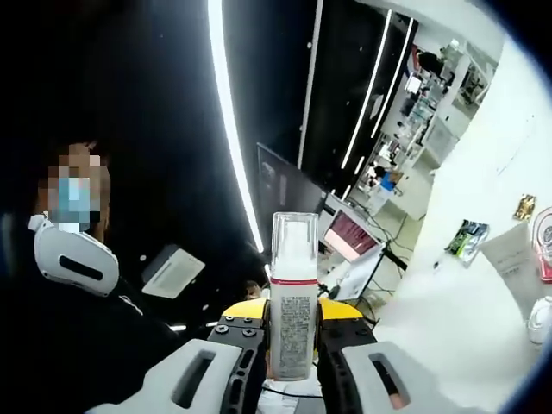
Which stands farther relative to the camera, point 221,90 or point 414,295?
point 221,90

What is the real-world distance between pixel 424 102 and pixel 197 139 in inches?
216.24

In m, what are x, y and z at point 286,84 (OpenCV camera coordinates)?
(-0.008, -2.008, 2.296)

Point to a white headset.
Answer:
(78,260)

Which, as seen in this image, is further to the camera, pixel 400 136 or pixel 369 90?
pixel 400 136

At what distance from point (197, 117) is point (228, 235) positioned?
2.41m

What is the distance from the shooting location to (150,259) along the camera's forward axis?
2.17 metres

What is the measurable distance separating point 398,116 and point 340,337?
630.9 centimetres

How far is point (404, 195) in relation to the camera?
2.52m

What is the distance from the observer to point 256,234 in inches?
162.29

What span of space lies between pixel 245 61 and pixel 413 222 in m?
3.76

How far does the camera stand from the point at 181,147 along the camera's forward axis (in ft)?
5.77

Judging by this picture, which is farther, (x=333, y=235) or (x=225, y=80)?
(x=225, y=80)

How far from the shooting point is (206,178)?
2352 mm

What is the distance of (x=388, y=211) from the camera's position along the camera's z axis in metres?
3.50

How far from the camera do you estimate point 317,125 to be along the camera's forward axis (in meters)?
3.60

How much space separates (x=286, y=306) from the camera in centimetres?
9.9

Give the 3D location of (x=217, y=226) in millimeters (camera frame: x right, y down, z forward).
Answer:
(-1254, 209, 3122)
